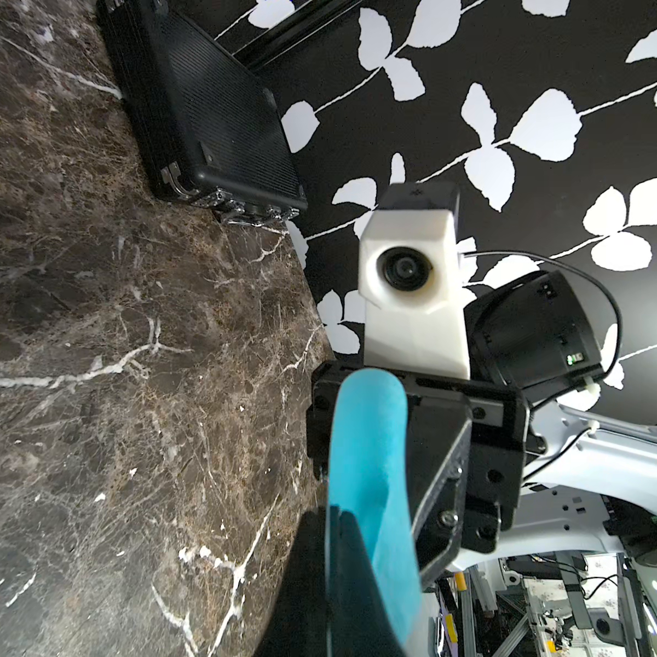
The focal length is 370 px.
Prompt: in the frame, does the blue paper near (359, 494) sit left or right of the black case near (202, 108)?
Response: right

Prompt: which way does the black case near (202, 108) move in the image to get to the blue paper near (359, 494), up or down?
Response: down

Prompt: Look at the black case near (202, 108). Is the blue paper near (359, 494) farther from the camera than that, or closer?
Response: closer

